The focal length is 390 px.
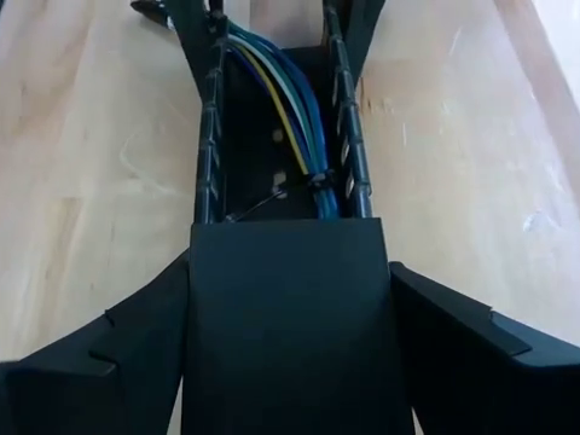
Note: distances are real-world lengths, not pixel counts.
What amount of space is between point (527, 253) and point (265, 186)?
0.314 ft

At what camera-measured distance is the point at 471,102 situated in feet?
0.56

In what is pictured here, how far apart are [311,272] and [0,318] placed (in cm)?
12.0

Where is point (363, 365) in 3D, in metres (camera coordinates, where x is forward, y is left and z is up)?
(0.083, -0.015, -0.031)

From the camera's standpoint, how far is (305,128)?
0.14 meters

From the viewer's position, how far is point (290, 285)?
0.291ft

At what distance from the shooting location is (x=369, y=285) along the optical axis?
0.293ft

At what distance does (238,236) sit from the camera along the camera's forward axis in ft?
0.30

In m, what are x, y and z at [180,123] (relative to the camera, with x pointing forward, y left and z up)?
(0.170, 0.048, 0.041)

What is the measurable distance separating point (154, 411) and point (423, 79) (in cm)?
16.6

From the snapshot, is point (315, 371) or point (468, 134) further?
point (468, 134)

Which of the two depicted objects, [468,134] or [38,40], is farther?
[38,40]

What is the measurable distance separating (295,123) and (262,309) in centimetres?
8.2

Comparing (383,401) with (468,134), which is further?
(468,134)

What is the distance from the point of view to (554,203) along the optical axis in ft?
0.49

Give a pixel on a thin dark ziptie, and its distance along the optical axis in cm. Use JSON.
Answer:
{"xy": [317, 181], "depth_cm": 13.8}

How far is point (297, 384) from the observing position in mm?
81

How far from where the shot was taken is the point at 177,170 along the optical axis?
0.16 m
